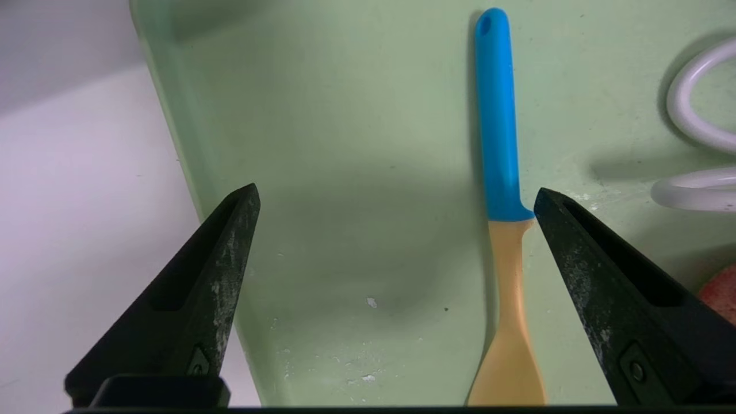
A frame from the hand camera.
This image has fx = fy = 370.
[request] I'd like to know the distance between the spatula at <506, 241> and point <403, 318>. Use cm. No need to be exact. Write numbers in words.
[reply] five centimetres
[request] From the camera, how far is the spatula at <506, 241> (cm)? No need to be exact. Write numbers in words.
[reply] fourteen centimetres
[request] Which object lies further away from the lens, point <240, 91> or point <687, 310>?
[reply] point <240, 91>
